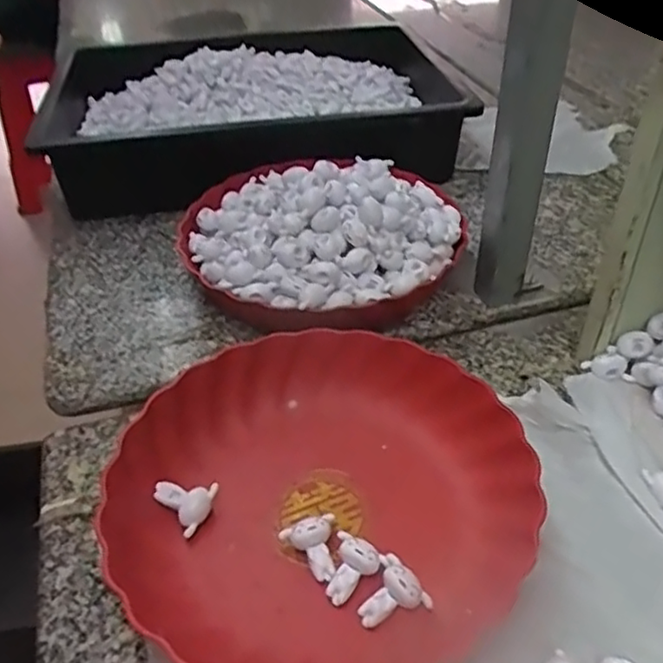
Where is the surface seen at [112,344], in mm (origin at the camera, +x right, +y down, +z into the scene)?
(-179, 11, 538)

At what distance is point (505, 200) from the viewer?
1.640ft

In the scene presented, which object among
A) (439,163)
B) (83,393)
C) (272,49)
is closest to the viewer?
(83,393)

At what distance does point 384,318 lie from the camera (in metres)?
0.531

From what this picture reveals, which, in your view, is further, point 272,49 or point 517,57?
point 272,49

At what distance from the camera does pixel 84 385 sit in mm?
505

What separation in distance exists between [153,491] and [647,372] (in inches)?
13.37

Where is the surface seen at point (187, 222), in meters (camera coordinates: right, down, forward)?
(-0.130, -0.099, 0.598)

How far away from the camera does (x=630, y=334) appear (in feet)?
1.538

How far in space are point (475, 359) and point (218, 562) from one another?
253 millimetres

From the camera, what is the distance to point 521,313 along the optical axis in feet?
1.867

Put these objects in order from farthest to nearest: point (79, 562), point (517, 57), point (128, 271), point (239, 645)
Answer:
point (128, 271)
point (517, 57)
point (79, 562)
point (239, 645)

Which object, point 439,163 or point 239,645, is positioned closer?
point 239,645

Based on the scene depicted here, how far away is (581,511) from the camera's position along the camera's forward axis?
0.407 meters

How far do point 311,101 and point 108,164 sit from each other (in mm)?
269

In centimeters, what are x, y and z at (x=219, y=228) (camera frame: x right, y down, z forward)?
(-10.0, -9.1, 58.6)

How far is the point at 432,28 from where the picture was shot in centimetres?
118.4

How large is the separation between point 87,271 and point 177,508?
30.8 cm

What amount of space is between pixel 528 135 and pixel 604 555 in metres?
0.284

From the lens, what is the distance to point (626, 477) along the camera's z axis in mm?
420

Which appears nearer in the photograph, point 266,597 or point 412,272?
point 266,597

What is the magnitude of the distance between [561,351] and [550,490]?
142mm

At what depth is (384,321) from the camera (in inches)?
20.97
